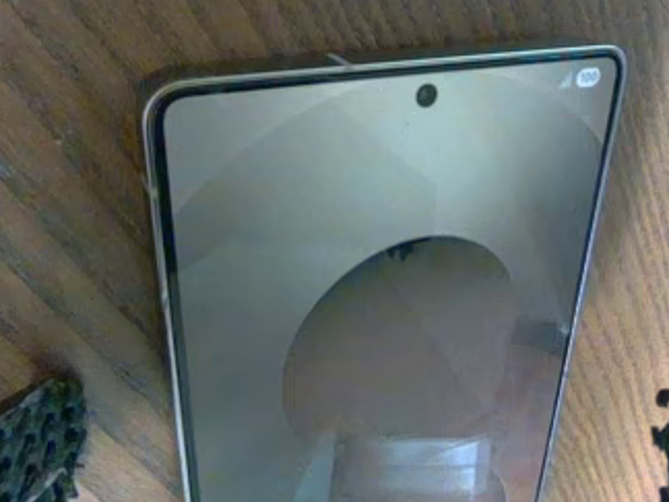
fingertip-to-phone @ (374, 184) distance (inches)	1.4
